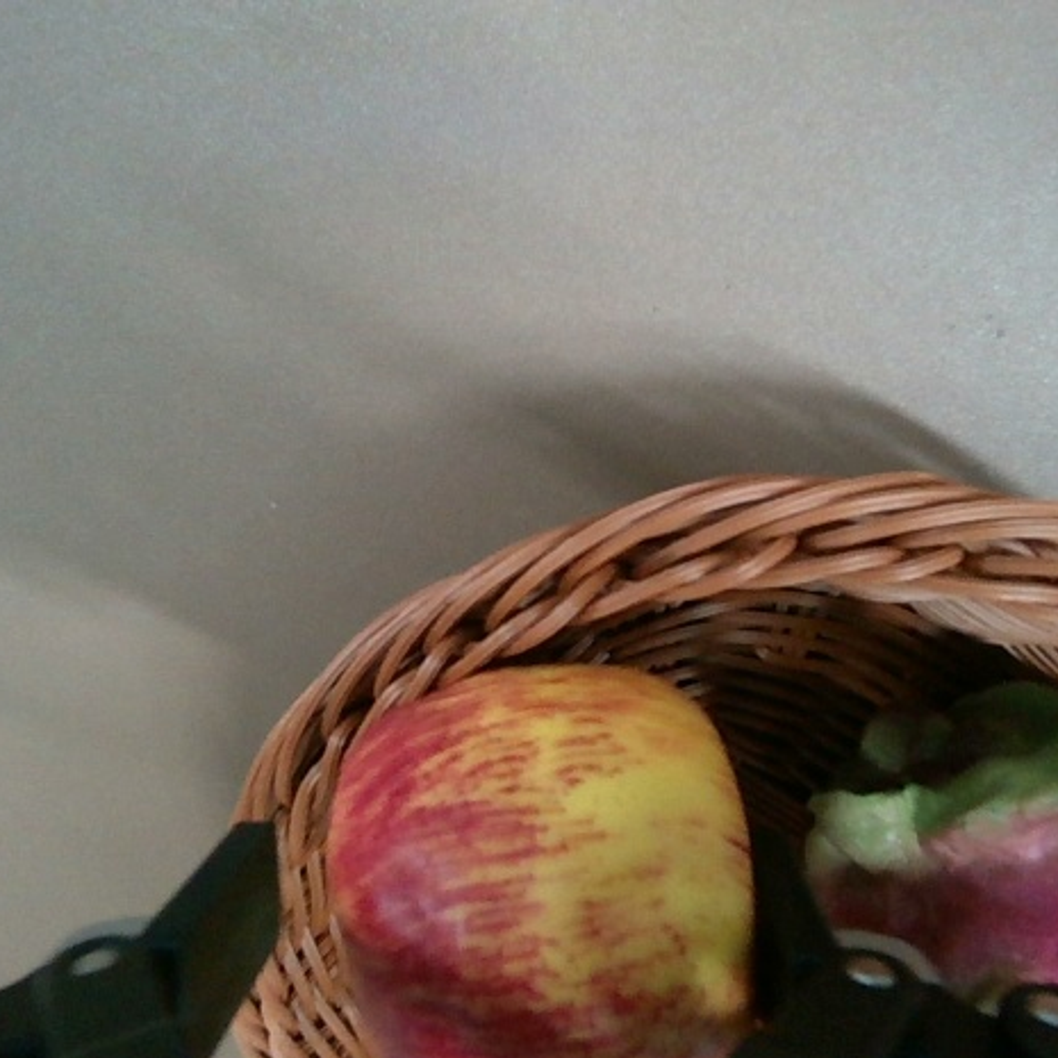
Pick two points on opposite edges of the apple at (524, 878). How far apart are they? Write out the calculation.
Real size ≈ 5.7 cm
Edge pixels: (328, 878), (751, 878)
Size in pixels = 751 - 328 = 423 px
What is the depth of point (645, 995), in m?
0.105
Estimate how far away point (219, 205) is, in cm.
18.9
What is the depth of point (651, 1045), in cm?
10.5
